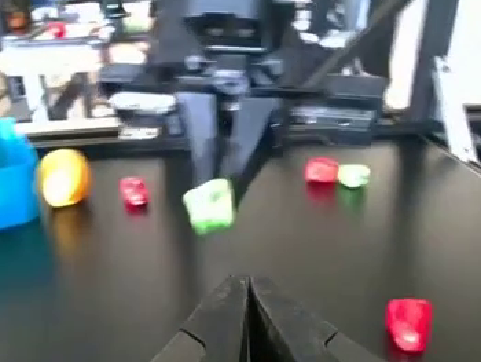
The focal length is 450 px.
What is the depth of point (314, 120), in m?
0.279
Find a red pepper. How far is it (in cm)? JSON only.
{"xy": [408, 311], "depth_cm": 28.9}
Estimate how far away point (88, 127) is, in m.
0.671
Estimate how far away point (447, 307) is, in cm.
32.1
